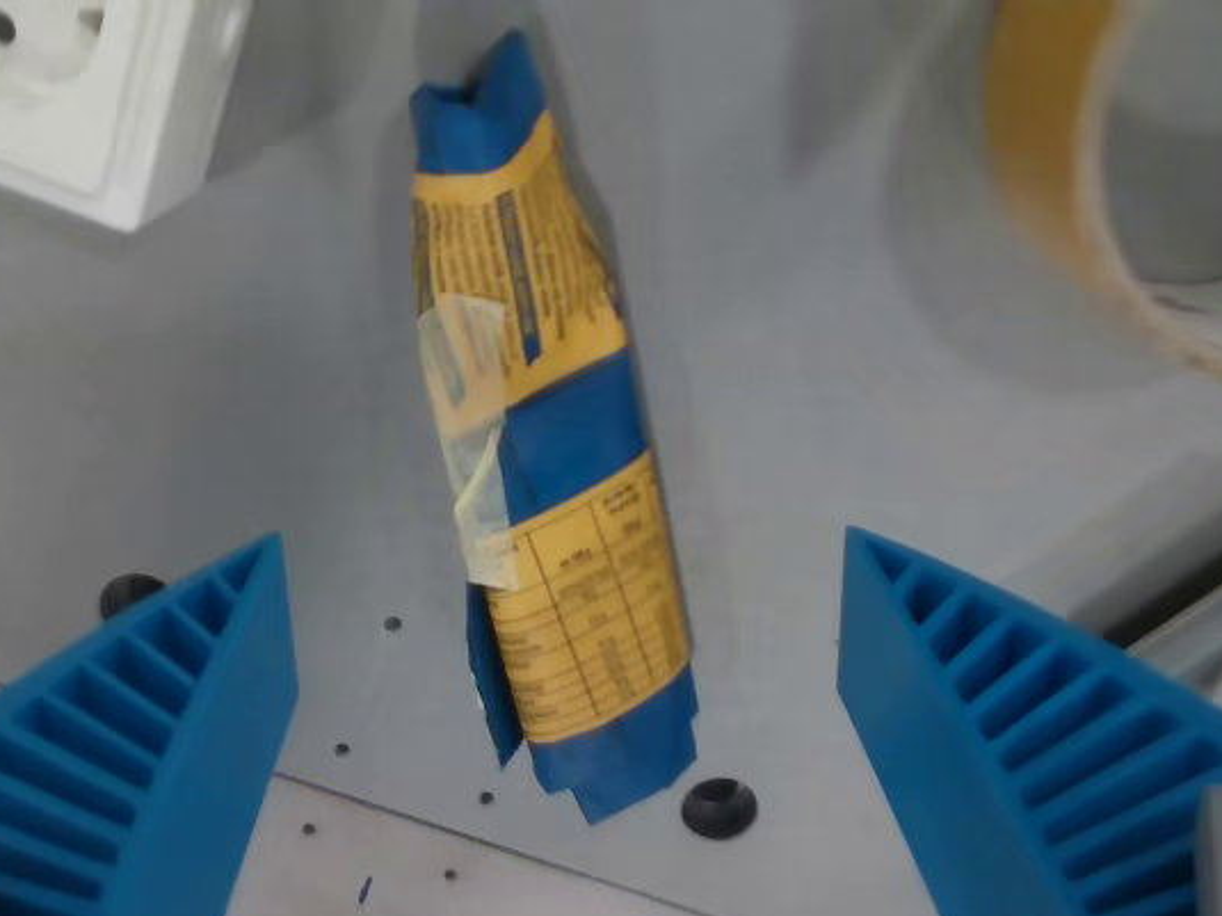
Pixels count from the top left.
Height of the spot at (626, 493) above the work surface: 2.1 centimetres
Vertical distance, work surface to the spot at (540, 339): 2.2 centimetres
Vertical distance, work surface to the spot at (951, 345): 0.0 centimetres
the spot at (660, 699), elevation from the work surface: 2.4 centimetres
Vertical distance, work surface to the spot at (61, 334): 0.0 centimetres
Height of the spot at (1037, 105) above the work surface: 2.9 centimetres
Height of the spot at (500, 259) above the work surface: 3.2 centimetres
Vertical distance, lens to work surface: 27.0 centimetres
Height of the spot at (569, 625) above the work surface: 3.0 centimetres
